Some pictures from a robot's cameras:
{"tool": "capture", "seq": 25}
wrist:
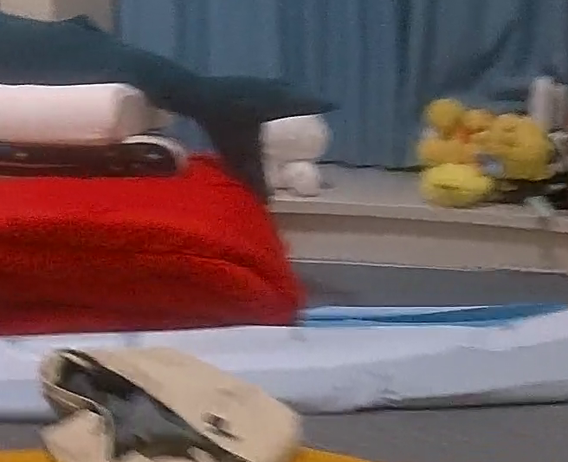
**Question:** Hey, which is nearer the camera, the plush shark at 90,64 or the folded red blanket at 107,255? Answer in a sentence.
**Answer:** Comparing the plush shark at 90,64 with the folded red blanket at 107,255, the nearer to the camera is the folded red blanket.

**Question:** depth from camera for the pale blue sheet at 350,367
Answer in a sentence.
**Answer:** The pale blue sheet at 350,367 lies at roughly 855 mm from the camera.

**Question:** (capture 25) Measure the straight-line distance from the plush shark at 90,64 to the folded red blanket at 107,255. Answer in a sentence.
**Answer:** A straight line from the plush shark at 90,64 to the folded red blanket at 107,255 would be 374 mm long.

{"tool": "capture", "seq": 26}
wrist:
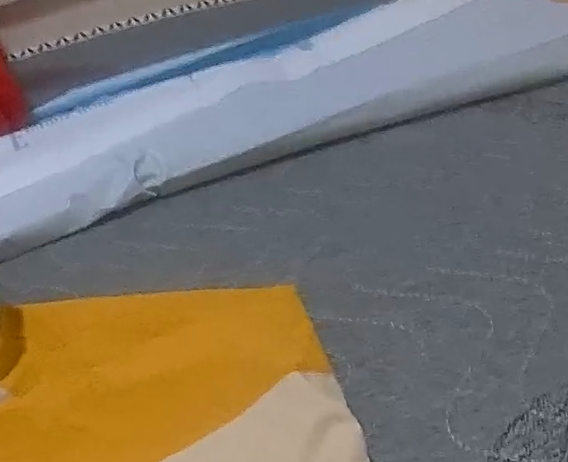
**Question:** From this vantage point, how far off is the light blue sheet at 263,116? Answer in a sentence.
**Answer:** In this image, the depth of the light blue sheet at 263,116 is roughly 627 mm.

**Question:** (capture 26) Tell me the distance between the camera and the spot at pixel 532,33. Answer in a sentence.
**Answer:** The spot at pixel 532,33 is at a depth of 706 mm.

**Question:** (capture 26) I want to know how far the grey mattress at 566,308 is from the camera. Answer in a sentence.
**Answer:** The image puts the grey mattress at 566,308 at a depth of 379 mm.

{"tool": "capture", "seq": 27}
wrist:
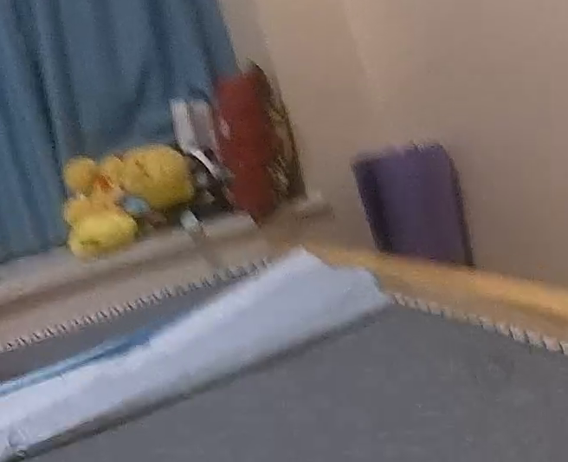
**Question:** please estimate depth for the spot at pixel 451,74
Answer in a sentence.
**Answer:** The depth of the spot at pixel 451,74 is 1404 mm.

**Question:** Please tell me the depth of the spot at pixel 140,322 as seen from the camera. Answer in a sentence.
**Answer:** The spot at pixel 140,322 lies at roughly 1320 mm from the camera.

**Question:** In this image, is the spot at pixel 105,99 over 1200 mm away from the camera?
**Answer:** yes

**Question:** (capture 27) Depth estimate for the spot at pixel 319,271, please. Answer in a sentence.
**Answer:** The distance between the lens and the spot at pixel 319,271 is 1144 mm.

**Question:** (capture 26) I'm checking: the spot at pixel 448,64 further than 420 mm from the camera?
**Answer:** yes

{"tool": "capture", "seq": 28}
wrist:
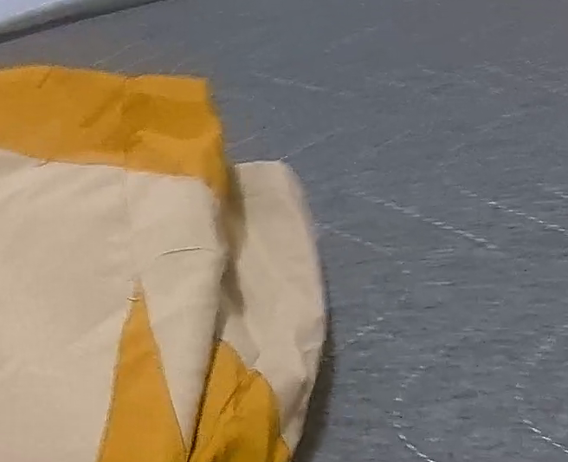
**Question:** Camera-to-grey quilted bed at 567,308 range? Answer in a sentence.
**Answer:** The estimated depth of the grey quilted bed at 567,308 from the camera is 272 mm.

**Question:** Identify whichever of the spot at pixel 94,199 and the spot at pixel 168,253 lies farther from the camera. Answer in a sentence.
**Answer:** Seen from the camera, of the spot at pixel 94,199 and the spot at pixel 168,253 the further one is the spot at pixel 94,199.

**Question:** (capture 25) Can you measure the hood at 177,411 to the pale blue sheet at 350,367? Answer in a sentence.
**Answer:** The hood at 177,411 and the pale blue sheet at 350,367 are 279 mm apart.

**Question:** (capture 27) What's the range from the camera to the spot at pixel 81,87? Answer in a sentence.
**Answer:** The distance from the camera to the spot at pixel 81,87 is 2125 mm.

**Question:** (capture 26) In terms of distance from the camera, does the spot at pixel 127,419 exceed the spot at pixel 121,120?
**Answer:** no

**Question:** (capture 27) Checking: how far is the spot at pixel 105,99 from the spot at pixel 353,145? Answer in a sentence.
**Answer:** Going straight from the spot at pixel 105,99 to the spot at pixel 353,145 covers 947 mm.

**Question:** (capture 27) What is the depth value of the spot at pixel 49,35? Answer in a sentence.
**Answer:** Looking through the camera, the spot at pixel 49,35 is about 2051 mm away.

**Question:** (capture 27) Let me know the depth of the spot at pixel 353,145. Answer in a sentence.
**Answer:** The estimated depth of the spot at pixel 353,145 from the camera is 1693 mm.

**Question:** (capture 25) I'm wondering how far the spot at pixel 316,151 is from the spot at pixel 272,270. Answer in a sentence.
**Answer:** The distance separating the spot at pixel 272,270 and the spot at pixel 316,151 is roughly 628 mm.

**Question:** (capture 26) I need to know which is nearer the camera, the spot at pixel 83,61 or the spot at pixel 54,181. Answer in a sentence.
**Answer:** In the comparison between the spot at pixel 83,61 and the spot at pixel 54,181, the closer to the camera is the spot at pixel 54,181.

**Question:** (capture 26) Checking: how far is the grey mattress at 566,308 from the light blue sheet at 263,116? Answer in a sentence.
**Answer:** A straight line from the grey mattress at 566,308 to the light blue sheet at 263,116 would be 351 mm long.

